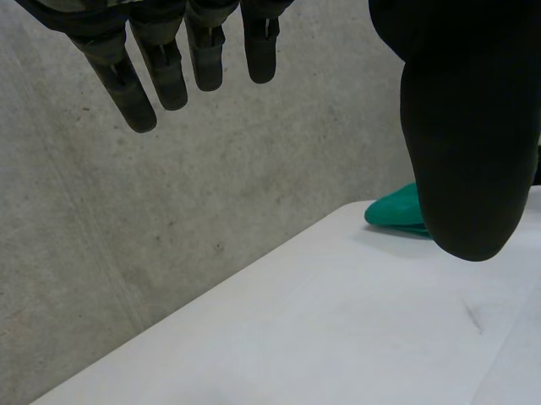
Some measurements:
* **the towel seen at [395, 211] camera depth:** 63 cm.
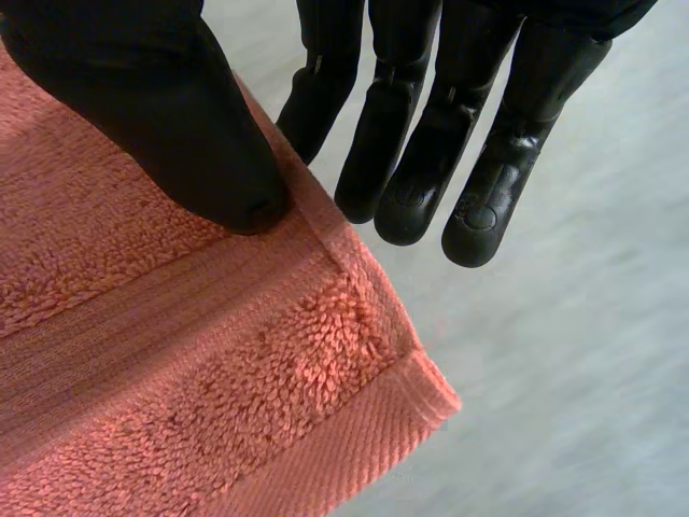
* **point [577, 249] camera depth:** 51 cm.
